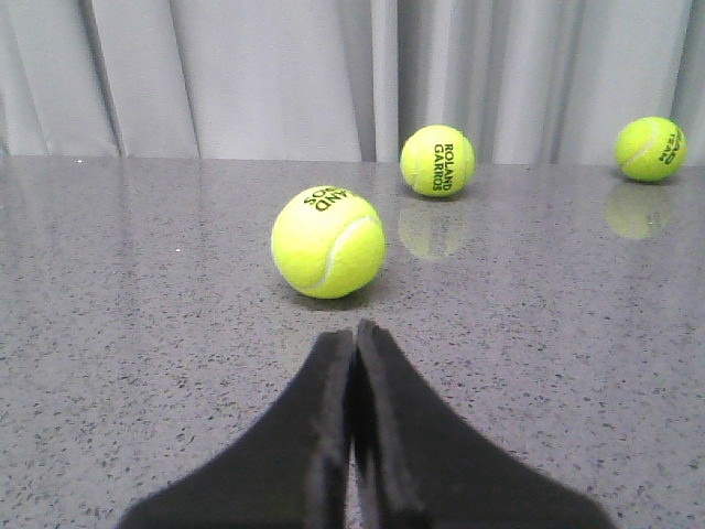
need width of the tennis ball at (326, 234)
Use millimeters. I'd say 66 millimeters.
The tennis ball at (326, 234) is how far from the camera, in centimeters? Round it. It's roughly 30 centimeters from the lens.
